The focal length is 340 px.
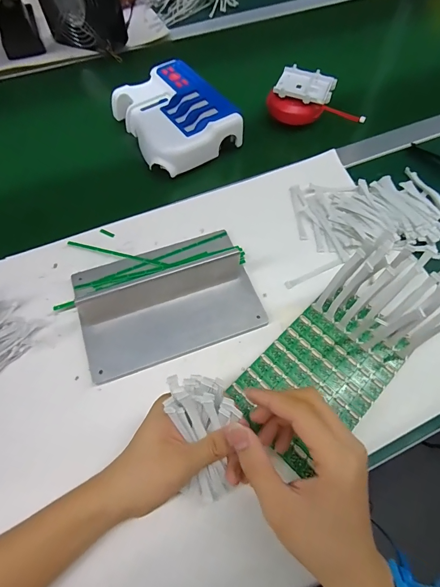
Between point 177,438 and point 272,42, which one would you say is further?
point 272,42

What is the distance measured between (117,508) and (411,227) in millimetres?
456

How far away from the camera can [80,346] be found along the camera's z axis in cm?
37.3

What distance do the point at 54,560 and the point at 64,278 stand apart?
10.96 inches

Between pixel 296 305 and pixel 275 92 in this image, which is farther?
pixel 275 92

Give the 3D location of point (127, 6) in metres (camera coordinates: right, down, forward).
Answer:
(-0.205, -0.634, 0.742)

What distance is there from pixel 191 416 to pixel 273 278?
0.207 meters

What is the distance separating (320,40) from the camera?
0.819 m

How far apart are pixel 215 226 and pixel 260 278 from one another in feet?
0.327

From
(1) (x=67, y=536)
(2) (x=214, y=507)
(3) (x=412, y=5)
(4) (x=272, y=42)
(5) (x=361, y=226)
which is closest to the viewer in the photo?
(1) (x=67, y=536)

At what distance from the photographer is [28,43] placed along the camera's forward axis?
643 mm

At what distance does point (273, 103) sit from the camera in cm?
54.3

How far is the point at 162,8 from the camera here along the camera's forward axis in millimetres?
747

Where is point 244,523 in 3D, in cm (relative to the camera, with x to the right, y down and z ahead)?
(2.4, 22.3, 32.6)

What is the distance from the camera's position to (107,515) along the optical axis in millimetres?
262

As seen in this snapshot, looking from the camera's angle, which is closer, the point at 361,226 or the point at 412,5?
the point at 361,226

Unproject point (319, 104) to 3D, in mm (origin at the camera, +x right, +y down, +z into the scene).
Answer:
(155, -295, 524)

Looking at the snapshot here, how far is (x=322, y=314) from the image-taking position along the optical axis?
1.251 feet

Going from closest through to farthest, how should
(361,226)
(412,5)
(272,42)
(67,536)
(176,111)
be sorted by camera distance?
(67,536), (361,226), (176,111), (272,42), (412,5)

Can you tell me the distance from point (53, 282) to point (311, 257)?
0.323 m

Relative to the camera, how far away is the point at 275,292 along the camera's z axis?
411mm

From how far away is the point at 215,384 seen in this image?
0.285 metres

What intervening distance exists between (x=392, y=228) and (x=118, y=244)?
1.184 ft
